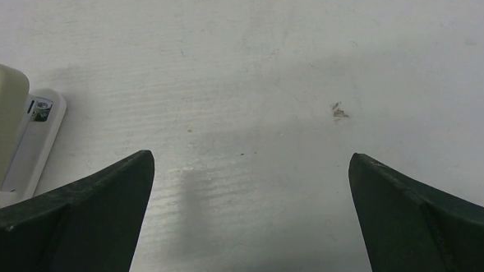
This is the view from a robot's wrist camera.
The gripper's remaining advance to be level with the stapler at (30, 116) is 4 cm.
To bring the tool in line with the stapler at (30, 116), nudge it left.
